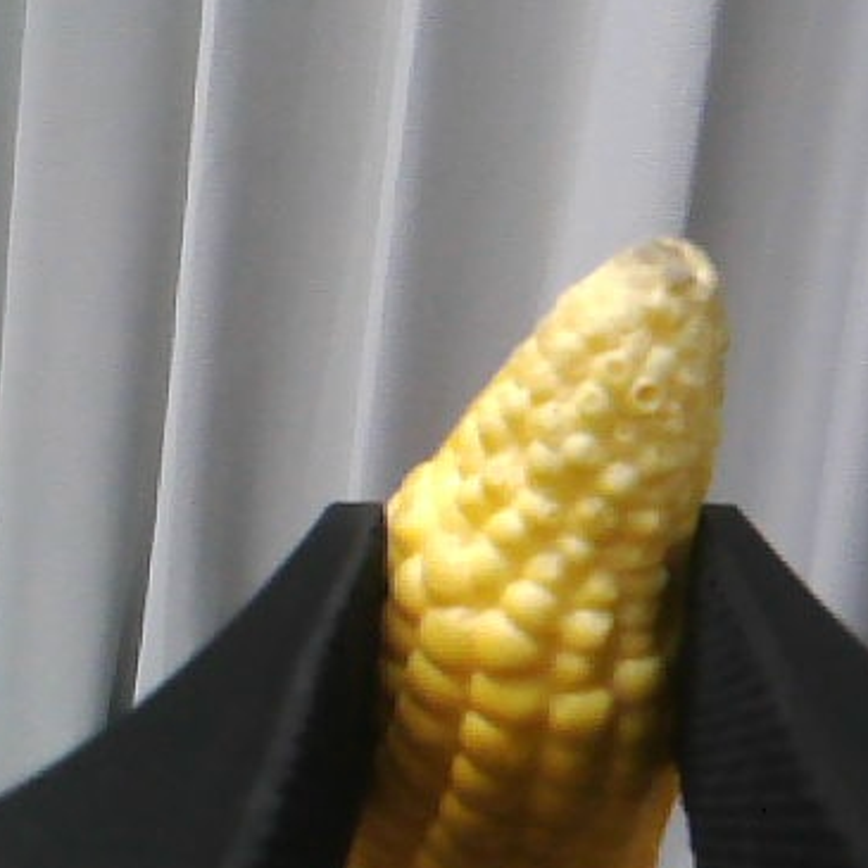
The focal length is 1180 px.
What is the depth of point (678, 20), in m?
0.593
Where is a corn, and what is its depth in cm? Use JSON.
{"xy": [541, 536], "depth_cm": 9.3}
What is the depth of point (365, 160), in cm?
67.8
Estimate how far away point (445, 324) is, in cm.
68.1
